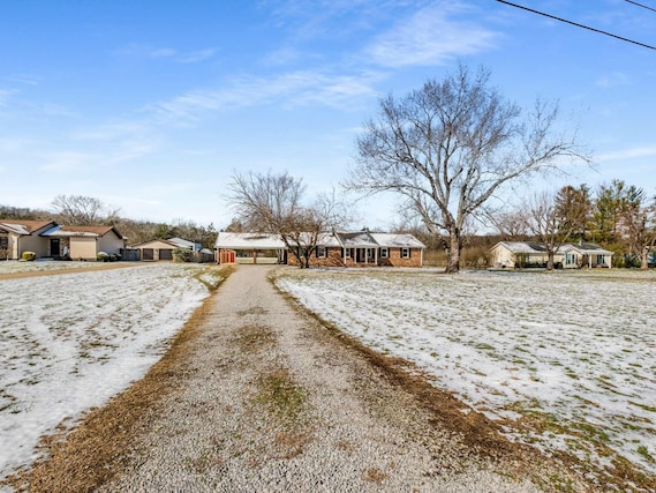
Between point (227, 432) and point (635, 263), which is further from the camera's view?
point (635, 263)

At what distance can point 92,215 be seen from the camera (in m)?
71.3

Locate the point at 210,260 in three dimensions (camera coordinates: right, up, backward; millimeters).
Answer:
(-15094, -1803, -49635)

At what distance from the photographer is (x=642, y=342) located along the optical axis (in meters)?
6.69

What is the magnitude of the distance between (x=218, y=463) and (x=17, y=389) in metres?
3.27

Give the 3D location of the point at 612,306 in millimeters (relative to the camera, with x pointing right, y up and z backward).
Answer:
(8708, -1837, -11327)

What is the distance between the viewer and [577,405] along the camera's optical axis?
13.1ft

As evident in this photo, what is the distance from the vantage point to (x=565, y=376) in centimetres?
491

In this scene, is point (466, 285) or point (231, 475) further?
point (466, 285)

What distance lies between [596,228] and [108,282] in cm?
6065

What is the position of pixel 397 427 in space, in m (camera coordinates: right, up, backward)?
(0.65, -1.70, -3.55)

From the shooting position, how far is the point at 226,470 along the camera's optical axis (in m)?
2.87

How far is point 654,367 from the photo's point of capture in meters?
5.24

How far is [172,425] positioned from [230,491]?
1323 mm

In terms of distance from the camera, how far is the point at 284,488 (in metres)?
2.64

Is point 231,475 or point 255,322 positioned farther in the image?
point 255,322

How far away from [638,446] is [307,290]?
13.0 m

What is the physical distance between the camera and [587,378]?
191 inches

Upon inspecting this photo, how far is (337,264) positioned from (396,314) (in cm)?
3074

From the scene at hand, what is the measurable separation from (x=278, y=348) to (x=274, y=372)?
4.35 ft

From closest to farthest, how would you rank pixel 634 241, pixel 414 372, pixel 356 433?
pixel 356 433
pixel 414 372
pixel 634 241

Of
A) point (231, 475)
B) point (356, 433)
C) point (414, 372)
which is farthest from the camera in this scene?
point (414, 372)

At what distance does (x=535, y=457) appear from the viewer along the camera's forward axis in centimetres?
298
